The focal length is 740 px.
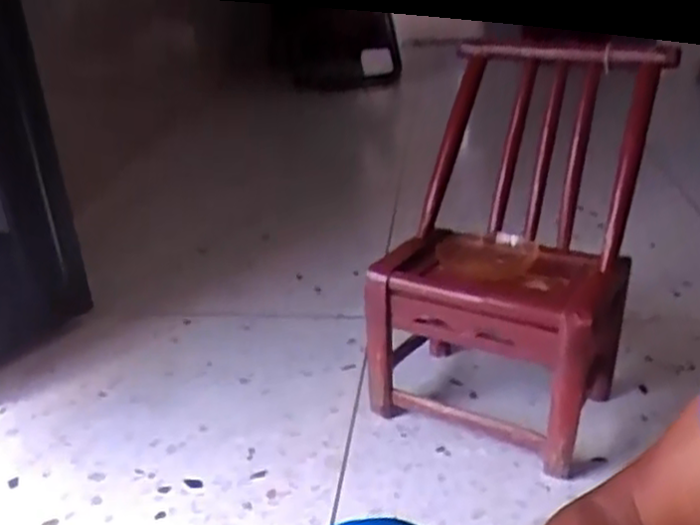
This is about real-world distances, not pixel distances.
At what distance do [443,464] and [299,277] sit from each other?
2.466 ft

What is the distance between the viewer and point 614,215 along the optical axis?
1.223 metres

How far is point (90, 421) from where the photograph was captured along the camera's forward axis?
1394 millimetres

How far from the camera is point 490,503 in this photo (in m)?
1.152

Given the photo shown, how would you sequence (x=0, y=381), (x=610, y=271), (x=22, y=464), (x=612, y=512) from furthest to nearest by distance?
(x=0, y=381) > (x=22, y=464) > (x=610, y=271) > (x=612, y=512)

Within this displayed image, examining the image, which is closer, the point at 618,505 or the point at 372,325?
the point at 618,505

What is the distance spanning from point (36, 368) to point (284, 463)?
2.128 feet

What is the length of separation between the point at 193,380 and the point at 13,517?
0.423 m

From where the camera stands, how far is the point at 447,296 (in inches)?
47.63

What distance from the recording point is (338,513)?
1139mm

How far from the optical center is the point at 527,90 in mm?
1331

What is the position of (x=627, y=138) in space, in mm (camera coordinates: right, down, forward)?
(456, -203, 1210)

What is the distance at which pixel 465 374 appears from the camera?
1.428 meters

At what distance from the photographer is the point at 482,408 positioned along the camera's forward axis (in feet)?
4.561

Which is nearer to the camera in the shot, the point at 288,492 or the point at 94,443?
the point at 288,492

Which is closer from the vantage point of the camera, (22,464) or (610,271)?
(610,271)

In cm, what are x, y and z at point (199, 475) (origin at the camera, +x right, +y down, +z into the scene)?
(-25.4, 36.0, 124.6)

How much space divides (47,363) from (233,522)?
2.133 ft

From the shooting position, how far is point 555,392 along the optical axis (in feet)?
3.673

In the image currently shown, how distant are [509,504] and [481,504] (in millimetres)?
43

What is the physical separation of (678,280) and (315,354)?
82.6 centimetres

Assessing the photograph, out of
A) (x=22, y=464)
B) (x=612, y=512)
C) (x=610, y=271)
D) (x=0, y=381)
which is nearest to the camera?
(x=612, y=512)

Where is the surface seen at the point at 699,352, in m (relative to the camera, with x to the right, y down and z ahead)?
(0.720, 0.185, 1.521)
